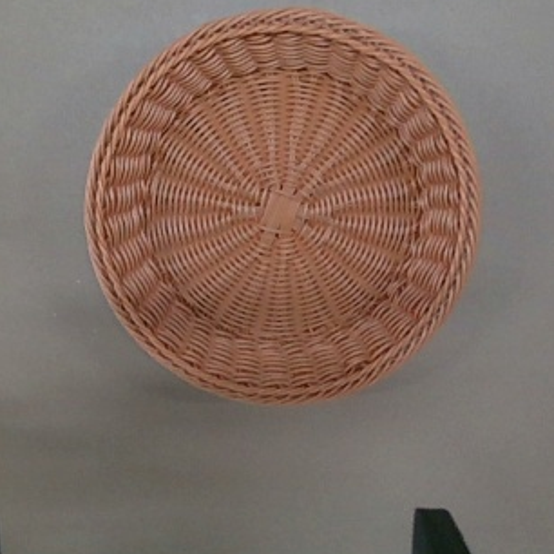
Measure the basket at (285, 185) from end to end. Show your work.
True size ≈ 29.0 cm
Opposite edges: (282, 9), (282, 402)
Apparent size = 402 - 9 = 393 px
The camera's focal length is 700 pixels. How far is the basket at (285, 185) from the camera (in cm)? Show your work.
Distance from the camera = focal length * true size / apparent size = 700 * 29.0 / 393 = 51.7 cm
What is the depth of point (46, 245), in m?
0.581
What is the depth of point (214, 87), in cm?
53.8
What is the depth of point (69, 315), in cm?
59.4
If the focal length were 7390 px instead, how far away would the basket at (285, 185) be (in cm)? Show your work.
Distance from the camera = focal length * true size / apparent size = 7390 * 29.0 / 393 = 545.3 cm
